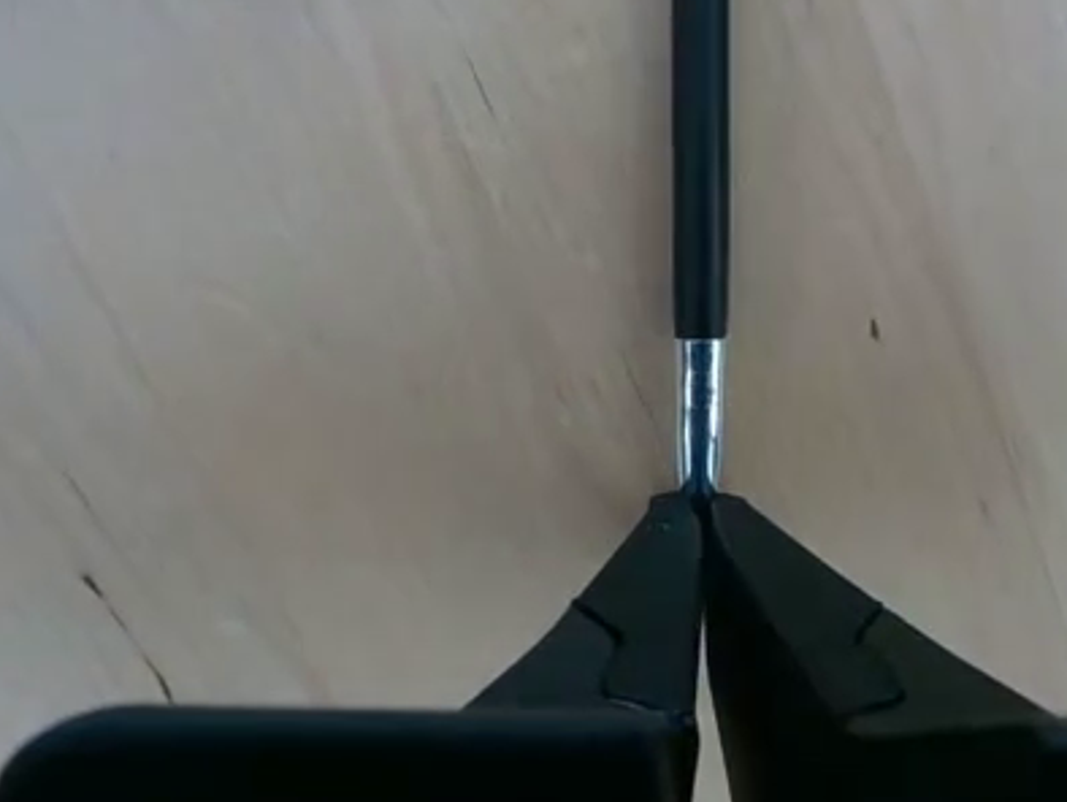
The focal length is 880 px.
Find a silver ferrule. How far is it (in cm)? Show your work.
Pixel: (697, 350)
Opposite edges: (701, 340), (701, 491)
Size in pixels = 491 − 340 = 151 px
Real size ≈ 1.9 cm
Depth = focal length × real size ÷ size in pixels = 880 × 1.9 ÷ 151 = 11.1 cm
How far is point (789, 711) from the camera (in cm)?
6.8
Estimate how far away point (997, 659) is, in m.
0.116
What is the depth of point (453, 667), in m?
0.114
